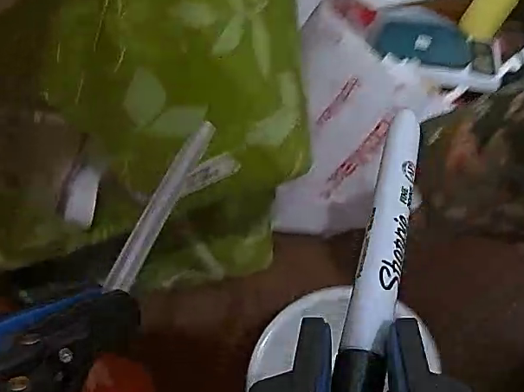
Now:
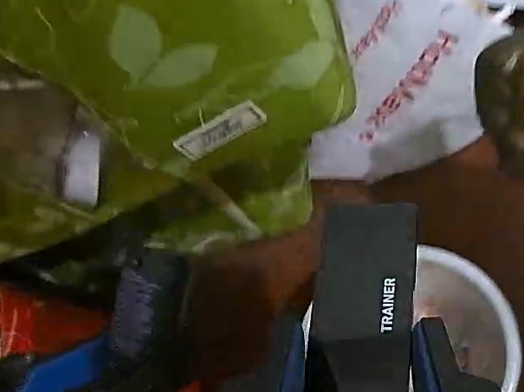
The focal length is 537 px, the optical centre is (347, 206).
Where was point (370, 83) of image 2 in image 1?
[329, 148]
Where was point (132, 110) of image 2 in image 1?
[135, 147]
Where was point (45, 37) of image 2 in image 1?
[76, 85]
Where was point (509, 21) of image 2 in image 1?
[458, 100]
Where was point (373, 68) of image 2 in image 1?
[333, 136]
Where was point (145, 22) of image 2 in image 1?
[154, 83]
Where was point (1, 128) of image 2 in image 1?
[23, 152]
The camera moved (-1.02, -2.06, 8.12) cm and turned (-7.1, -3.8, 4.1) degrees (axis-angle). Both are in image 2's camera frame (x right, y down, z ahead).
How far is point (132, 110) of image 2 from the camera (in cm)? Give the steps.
Match in image 1: (135, 147)
Lens distortion: too large to triangulate
Estimated depth ≈ 28.9 cm
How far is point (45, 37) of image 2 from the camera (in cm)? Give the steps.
Match in image 1: (76, 85)
Lens distortion: too large to triangulate
Estimated depth ≈ 22.7 cm
